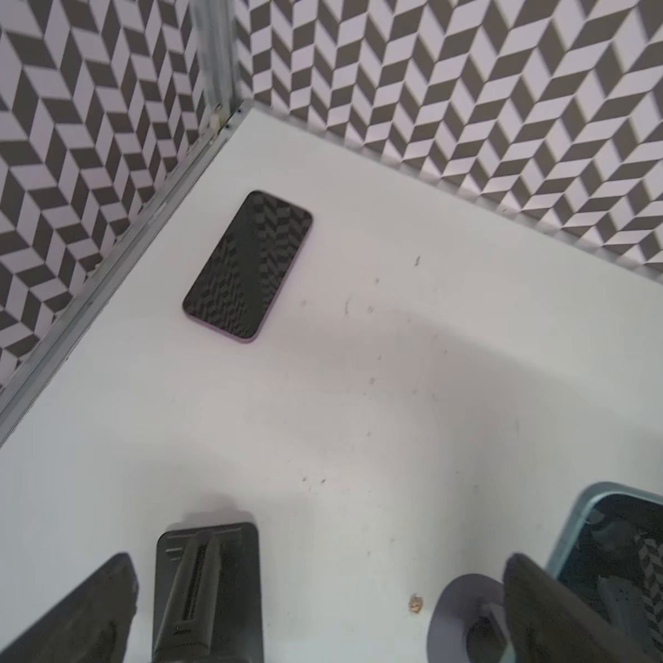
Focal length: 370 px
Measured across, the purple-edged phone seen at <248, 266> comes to 7.2 centimeters.
